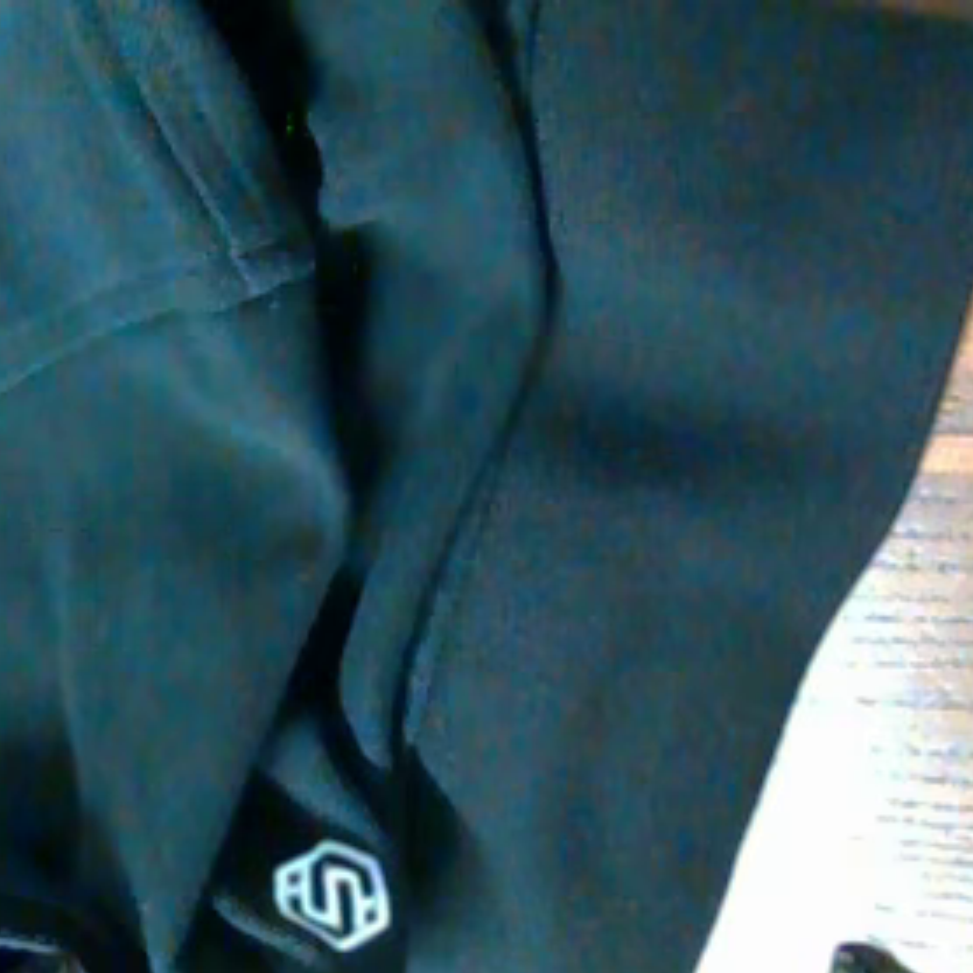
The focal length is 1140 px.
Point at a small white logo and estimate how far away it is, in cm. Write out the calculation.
Pixel: (334, 897)
Edge pixels: (308, 850), (363, 944)
Apparent span = sqrt((363 - 308)^2 + (944 - 850)^2) = 109 px
Actual span ≈ 1.7 cm
Depth = focal length * actual span / apparent span = 1140 * 1.7 / 109 = 17.8 cm
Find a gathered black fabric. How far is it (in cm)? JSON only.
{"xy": [124, 467], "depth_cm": 18.5}
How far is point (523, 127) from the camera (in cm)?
15.5
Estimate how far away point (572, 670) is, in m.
0.176
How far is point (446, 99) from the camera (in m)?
0.152
